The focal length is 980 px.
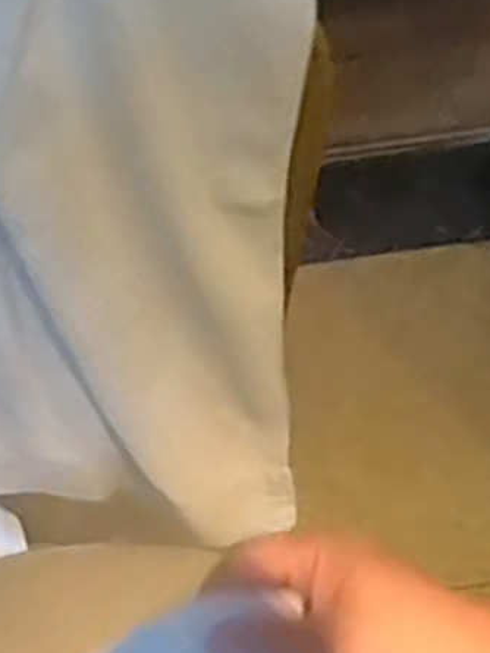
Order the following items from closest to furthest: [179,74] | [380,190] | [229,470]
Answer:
[179,74] → [229,470] → [380,190]

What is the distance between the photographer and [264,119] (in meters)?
0.630

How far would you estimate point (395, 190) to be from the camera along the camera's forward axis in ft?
5.400

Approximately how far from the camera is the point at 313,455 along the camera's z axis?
1.306 m

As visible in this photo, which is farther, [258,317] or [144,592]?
[144,592]

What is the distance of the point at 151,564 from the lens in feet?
3.043

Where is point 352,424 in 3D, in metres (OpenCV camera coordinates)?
(0.145, 0.134, 1.342)

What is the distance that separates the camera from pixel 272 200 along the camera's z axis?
67.1cm

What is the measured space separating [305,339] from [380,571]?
1042mm

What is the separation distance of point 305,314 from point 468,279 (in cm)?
24.0

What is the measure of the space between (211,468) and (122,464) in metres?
0.077

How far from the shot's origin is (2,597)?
0.868m

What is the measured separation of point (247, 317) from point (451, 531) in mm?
676

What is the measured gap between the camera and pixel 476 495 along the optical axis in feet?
4.329

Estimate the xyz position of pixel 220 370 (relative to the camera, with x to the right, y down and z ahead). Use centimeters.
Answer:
(-1.9, 3.5, 76.6)

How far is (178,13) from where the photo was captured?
579 mm

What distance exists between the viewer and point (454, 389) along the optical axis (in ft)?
4.549

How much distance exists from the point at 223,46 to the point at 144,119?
0.068 m

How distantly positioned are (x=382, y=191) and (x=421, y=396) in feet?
1.368

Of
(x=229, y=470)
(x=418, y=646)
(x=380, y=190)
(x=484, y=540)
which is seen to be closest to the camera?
(x=418, y=646)

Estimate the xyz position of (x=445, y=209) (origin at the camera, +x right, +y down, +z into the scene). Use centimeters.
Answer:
(31.7, -18.5, 162.2)

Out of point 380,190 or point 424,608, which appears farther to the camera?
point 380,190

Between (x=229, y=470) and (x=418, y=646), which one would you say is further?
(x=229, y=470)
